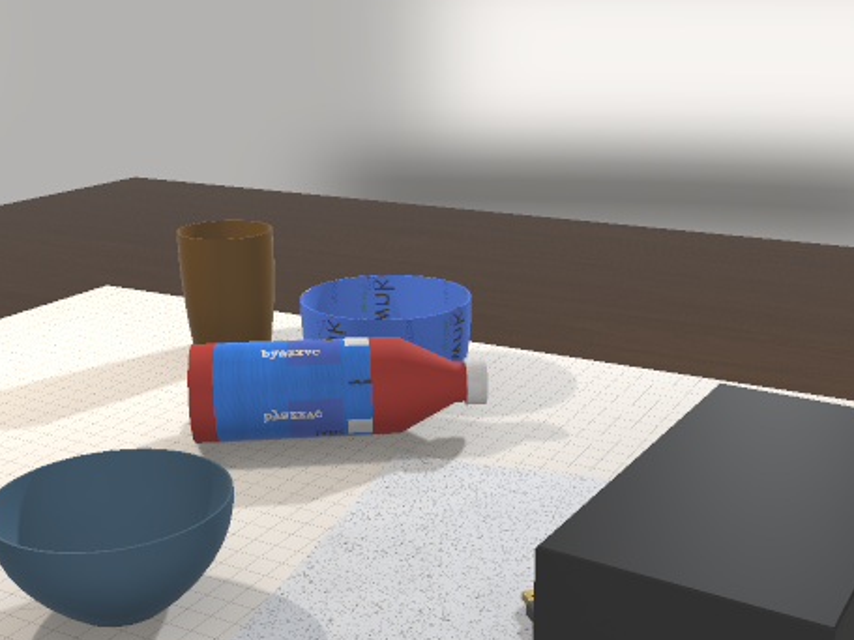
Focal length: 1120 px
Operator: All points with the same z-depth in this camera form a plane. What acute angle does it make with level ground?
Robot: 73 deg
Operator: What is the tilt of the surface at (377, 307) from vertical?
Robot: 4 deg
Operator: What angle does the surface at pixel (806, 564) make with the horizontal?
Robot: 0 deg
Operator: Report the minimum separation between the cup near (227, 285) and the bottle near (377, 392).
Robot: 12.5 cm
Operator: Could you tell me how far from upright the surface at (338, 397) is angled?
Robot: 8 deg
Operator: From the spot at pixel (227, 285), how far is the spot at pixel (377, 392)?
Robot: 21.3 cm
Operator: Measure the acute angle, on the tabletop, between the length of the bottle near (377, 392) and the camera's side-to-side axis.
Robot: 6 deg
